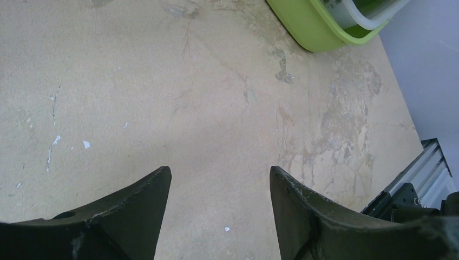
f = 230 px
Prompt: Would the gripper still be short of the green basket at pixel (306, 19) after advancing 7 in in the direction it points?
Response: yes

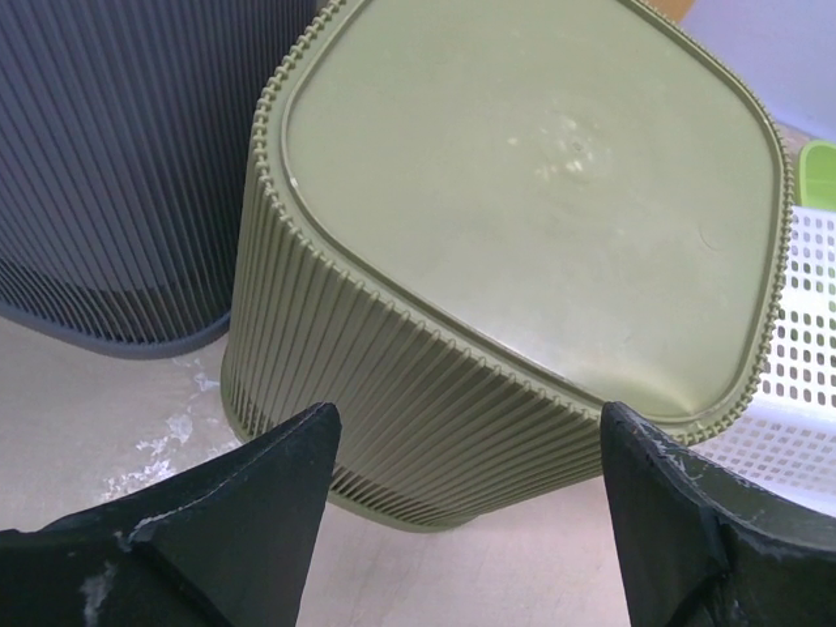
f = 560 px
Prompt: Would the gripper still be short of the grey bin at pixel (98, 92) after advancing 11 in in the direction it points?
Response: no

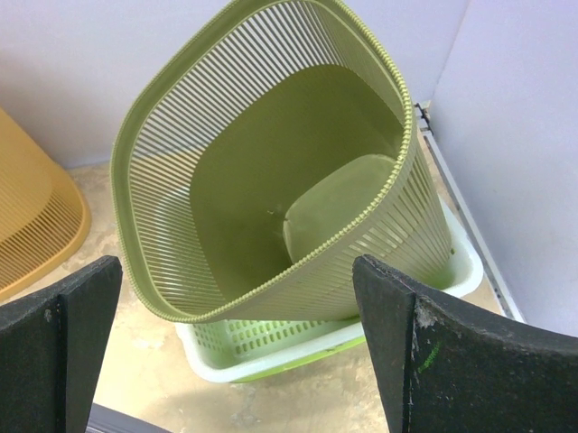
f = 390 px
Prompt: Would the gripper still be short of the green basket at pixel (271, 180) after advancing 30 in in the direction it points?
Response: no

